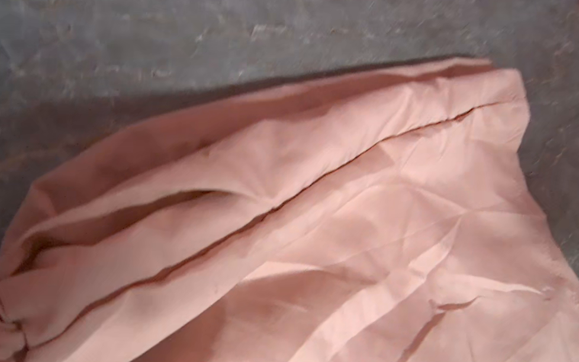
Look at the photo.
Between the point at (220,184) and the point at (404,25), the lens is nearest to the point at (220,184).
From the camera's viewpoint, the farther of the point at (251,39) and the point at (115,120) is the point at (251,39).
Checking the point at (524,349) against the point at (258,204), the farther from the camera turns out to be the point at (524,349).
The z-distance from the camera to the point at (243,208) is 225mm.
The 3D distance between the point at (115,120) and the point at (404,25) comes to 316mm.
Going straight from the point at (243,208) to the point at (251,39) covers 155mm.
